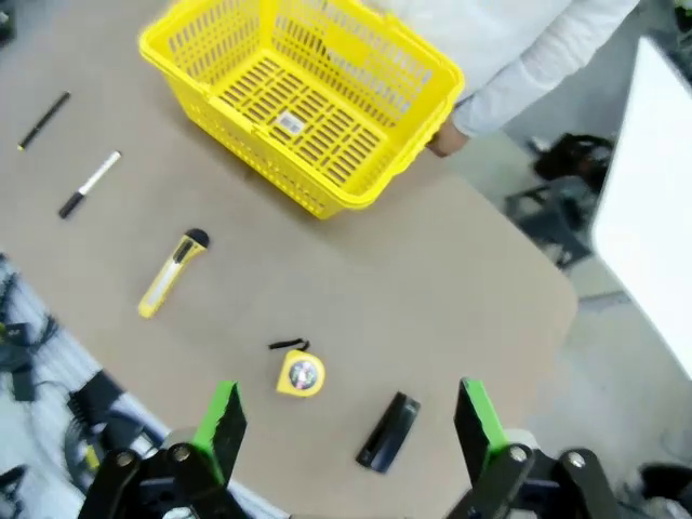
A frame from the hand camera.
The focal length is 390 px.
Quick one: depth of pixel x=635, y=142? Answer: 77.7 centimeters
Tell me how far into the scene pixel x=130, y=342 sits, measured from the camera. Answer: 52.0 centimeters
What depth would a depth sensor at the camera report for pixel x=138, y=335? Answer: 52.3 centimeters
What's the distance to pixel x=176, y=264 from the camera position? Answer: 53.7 centimeters
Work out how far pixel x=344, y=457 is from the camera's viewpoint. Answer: 51.4 centimeters
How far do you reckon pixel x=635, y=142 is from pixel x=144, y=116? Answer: 111.6 centimeters
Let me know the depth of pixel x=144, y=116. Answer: 58.0 centimeters
